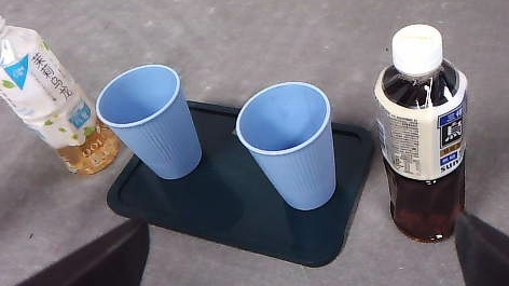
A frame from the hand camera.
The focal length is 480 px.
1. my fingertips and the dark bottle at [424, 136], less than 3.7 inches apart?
No
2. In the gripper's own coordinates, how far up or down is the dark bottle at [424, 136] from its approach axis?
2.3 inches down
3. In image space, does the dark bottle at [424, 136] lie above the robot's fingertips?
Yes
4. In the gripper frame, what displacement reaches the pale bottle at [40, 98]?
10.2 inches to the left, then 3.5 inches down, then 13.9 inches forward
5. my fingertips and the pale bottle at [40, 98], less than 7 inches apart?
No
